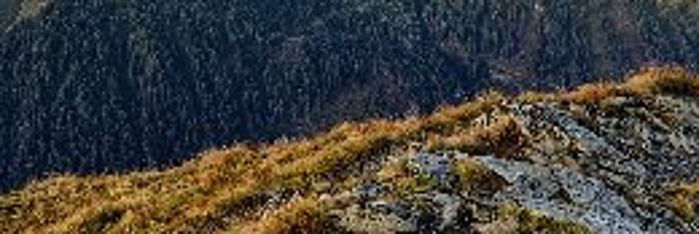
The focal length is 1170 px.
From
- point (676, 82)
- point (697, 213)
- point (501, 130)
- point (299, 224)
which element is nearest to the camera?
point (299, 224)

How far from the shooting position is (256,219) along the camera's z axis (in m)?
30.7

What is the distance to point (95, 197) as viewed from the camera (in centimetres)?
4065

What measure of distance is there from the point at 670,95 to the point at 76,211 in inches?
885

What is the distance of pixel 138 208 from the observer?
35.0 m

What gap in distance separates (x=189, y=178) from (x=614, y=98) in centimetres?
1515

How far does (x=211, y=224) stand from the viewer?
31.8m

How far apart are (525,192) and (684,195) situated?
6.30 meters

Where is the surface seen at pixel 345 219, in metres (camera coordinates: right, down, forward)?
(-0.11, 2.30, 26.54)

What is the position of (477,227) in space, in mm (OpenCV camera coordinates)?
(2748, 2409, 26159)

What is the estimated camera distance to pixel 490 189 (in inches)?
1161

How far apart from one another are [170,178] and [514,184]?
50.9ft

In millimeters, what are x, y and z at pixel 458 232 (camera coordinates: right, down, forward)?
(2321, 2504, 25884)

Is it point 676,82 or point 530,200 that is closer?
point 530,200

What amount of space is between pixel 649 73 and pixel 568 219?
68.5ft

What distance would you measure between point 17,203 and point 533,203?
2188 centimetres

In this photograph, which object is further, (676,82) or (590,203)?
(676,82)

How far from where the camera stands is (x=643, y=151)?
3877cm

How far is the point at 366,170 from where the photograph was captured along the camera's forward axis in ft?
114

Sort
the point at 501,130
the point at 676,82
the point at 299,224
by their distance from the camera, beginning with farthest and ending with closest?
the point at 676,82 → the point at 501,130 → the point at 299,224

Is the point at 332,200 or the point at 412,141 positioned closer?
the point at 332,200

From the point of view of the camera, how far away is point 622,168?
36125 millimetres

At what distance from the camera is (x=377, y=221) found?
2622 cm
